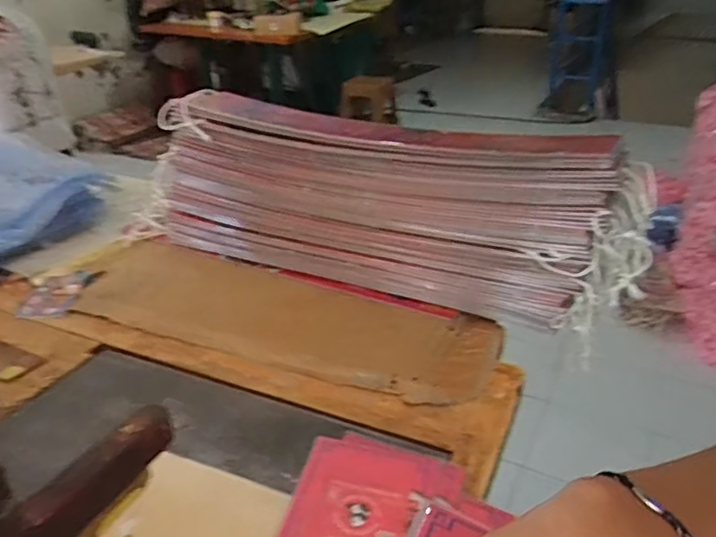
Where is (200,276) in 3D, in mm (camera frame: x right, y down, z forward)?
(-202, 10, 765)

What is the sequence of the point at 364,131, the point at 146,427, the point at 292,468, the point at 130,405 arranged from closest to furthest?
the point at 146,427, the point at 292,468, the point at 130,405, the point at 364,131

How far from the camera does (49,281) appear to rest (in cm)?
78.0

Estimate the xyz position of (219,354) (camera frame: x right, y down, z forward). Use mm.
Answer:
(-151, 94, 653)

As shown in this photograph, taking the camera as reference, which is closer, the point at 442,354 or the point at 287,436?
the point at 287,436

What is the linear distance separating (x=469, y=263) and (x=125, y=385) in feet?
1.276

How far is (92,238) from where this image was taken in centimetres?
90.5

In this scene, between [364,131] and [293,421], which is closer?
[293,421]

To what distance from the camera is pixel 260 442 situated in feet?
1.727

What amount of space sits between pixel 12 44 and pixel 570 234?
5.423 feet

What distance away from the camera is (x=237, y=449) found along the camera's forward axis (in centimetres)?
51.9

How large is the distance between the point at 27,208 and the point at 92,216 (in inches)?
4.33

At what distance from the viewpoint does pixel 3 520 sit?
13.19 inches

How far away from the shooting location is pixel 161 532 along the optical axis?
43.9cm

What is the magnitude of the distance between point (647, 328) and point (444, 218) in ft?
6.180

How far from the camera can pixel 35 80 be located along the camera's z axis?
1.680m

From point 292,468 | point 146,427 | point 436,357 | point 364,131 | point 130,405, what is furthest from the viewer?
point 364,131

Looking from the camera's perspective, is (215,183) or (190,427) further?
(215,183)

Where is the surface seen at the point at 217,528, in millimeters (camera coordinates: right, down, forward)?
(-103, 191, 439)

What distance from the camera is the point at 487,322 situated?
685 millimetres

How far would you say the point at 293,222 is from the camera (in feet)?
2.504

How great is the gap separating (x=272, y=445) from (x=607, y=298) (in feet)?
1.242

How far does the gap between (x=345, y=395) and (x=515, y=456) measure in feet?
4.765
